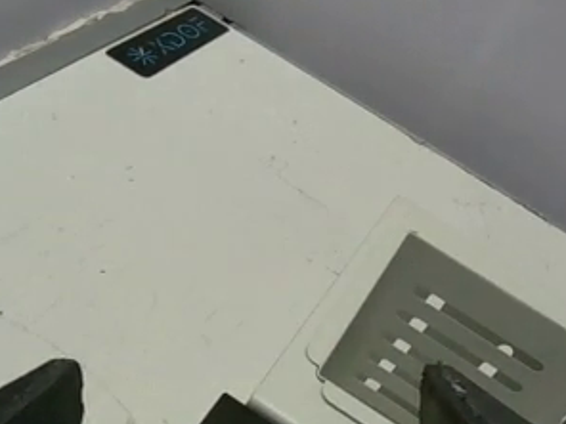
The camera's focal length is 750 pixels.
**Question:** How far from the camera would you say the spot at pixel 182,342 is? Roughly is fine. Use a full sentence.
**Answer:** From the viewpoint of this photo, the spot at pixel 182,342 is 35 centimeters away.

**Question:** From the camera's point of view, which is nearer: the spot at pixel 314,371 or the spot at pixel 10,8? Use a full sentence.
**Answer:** Measured from the camera, the closer of the spot at pixel 314,371 and the spot at pixel 10,8 is the spot at pixel 314,371.

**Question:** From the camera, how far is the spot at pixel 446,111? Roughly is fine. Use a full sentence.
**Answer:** The range from the camera to the spot at pixel 446,111 is 60 centimeters.

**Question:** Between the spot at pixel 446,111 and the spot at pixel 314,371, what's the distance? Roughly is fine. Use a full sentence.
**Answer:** The estimated distance from the spot at pixel 314,371 to the spot at pixel 446,111 is 44 centimeters.

